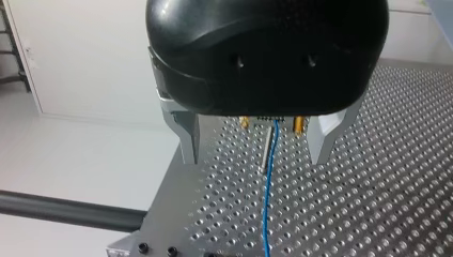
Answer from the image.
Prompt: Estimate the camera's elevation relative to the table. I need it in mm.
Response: 296

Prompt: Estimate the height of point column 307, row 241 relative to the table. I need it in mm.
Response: 0

